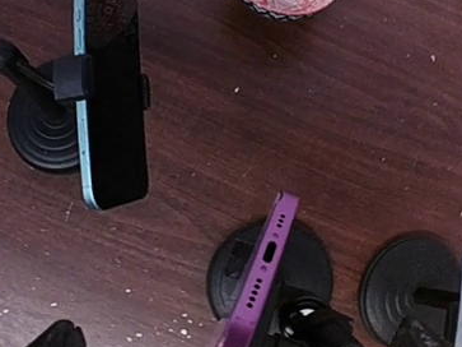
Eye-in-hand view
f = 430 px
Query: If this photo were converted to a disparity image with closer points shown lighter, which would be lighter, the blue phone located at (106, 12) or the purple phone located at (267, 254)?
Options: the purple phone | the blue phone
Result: the purple phone
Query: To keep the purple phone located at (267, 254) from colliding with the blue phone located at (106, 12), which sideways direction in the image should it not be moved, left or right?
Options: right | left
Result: left
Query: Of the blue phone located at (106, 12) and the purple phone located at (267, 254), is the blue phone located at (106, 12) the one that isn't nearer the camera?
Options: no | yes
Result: yes
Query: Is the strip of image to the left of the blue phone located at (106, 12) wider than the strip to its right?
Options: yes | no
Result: no
